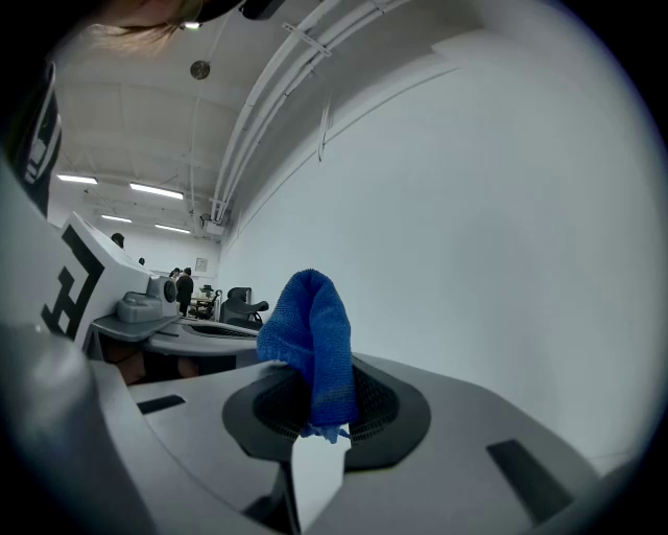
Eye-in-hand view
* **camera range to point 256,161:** 217 centimeters
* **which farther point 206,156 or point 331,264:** point 206,156
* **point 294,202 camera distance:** 102 centimeters
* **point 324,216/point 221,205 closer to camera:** point 324,216
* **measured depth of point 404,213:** 45 centimeters
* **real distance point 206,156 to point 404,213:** 345 centimeters
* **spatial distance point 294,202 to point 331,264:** 63 centimeters
